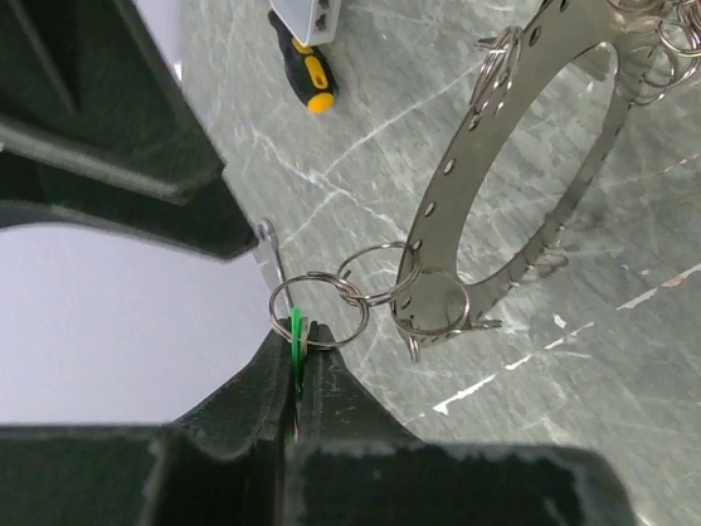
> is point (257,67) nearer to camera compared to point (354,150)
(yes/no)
no
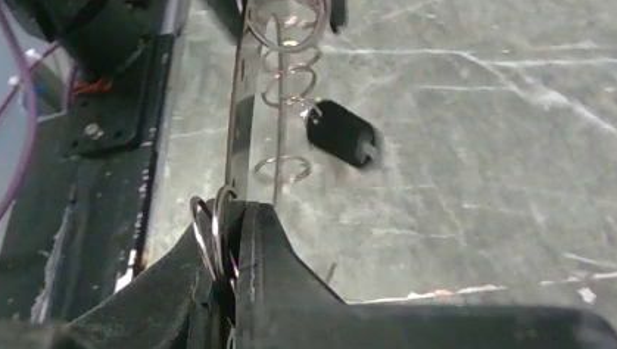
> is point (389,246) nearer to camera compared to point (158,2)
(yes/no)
yes
